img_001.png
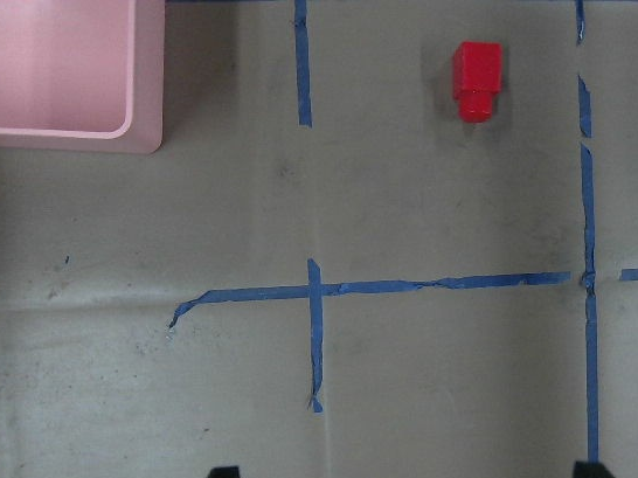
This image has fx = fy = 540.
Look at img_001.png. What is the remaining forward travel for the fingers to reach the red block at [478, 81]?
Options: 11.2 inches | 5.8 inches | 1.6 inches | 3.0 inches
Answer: 11.2 inches
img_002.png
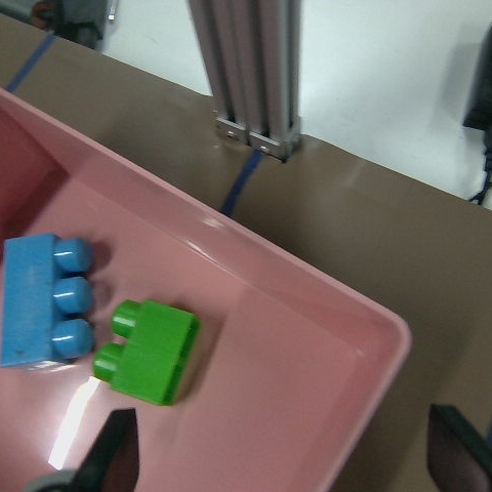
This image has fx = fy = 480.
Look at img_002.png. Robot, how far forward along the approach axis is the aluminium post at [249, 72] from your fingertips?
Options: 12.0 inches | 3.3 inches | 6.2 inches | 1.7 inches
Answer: 6.2 inches
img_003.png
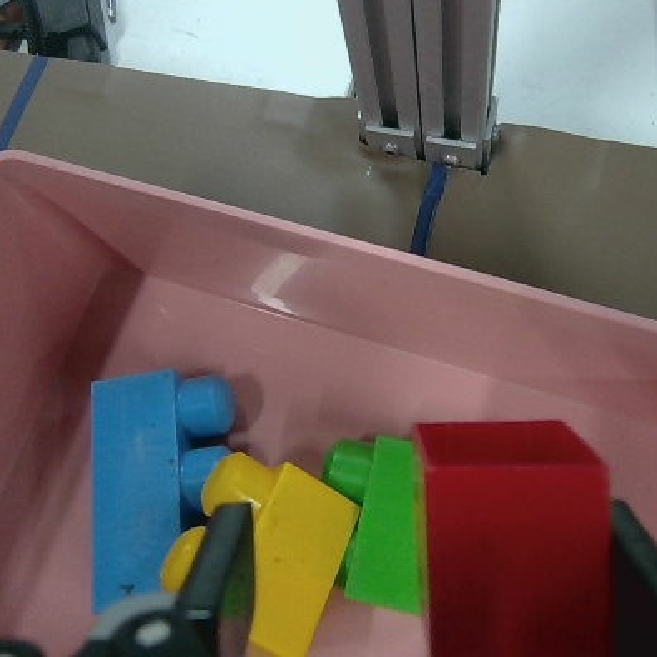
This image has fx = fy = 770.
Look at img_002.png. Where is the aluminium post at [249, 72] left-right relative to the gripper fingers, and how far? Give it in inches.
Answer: Left by 0.4 inches
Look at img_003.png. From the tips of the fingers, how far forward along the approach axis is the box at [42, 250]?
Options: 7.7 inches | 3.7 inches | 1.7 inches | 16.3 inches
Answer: 7.7 inches
